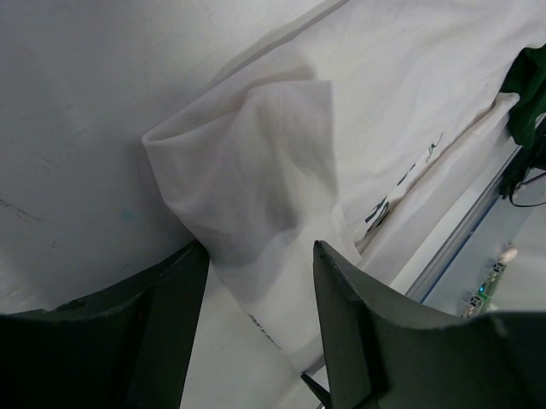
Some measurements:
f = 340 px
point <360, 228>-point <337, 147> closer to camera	Point <337, 147>.
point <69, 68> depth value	3.5 inches.
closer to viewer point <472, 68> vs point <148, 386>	Point <148, 386>.
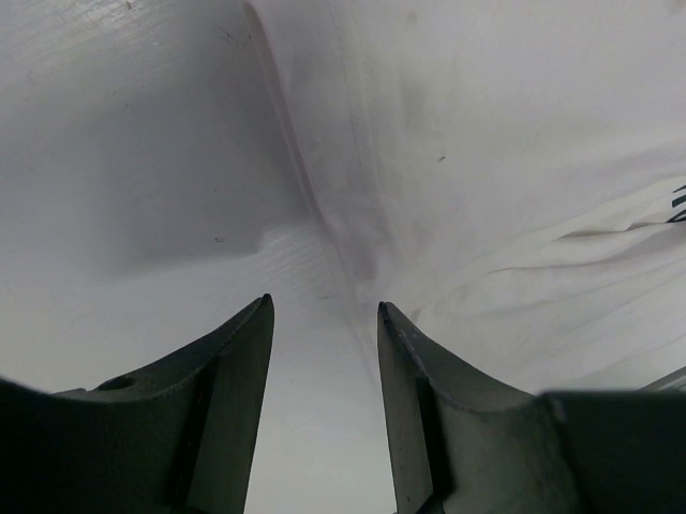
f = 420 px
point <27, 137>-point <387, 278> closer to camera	Point <27, 137>.
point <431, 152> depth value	6.3 inches.
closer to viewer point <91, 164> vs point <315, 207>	Point <91, 164>.
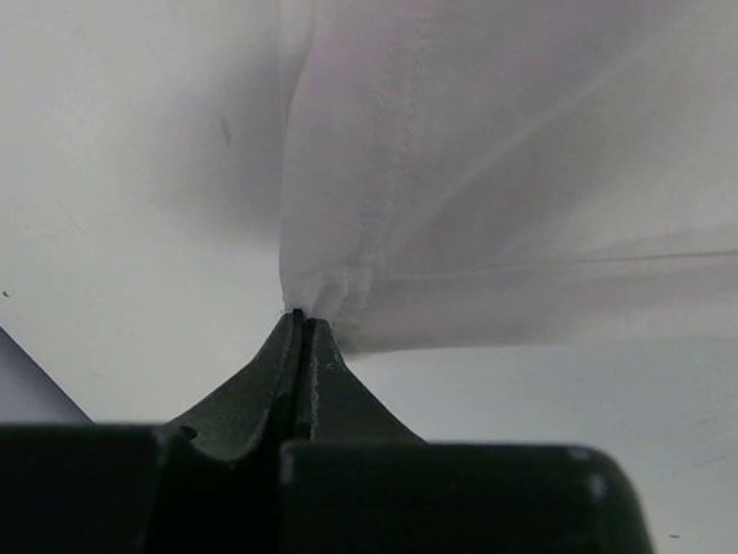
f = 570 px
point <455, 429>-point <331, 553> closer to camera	Point <331, 553>.
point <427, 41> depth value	4.8 inches.
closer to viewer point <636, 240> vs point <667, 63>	Point <667, 63>.
